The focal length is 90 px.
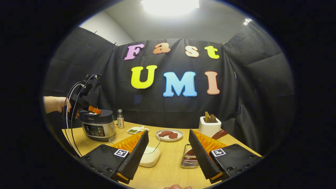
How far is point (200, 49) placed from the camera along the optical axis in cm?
95.4

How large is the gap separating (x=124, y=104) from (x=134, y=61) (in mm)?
644

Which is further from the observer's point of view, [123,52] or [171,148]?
[123,52]

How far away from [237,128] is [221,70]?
0.817 m

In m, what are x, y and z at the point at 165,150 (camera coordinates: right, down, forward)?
(-0.020, 0.337, 0.373)

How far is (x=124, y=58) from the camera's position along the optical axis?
0.961m

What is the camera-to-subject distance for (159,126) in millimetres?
850

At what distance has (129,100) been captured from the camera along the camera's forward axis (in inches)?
35.32

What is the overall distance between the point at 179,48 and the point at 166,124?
1108 millimetres

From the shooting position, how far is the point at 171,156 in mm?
317

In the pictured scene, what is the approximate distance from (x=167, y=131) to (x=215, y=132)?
1.273 ft

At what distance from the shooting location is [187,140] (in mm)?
490

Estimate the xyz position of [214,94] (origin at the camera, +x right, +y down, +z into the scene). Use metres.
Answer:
(0.520, -0.033, 0.851)

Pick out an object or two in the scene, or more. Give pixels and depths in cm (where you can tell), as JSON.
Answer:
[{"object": "small bottle", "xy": [120, 118], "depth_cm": 64.0}, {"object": "white toaster", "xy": [210, 126], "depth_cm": 40.2}, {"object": "wire chopstick holder", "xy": [189, 157]}, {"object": "wooden spoon", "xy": [219, 134], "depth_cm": 21.8}, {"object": "cooker", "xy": [97, 125]}, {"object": "wooden desk", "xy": [168, 167]}]

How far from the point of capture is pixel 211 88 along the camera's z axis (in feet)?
2.824

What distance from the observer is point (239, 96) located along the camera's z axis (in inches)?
29.30

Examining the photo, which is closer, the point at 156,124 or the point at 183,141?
the point at 183,141

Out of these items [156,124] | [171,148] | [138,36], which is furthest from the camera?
[138,36]
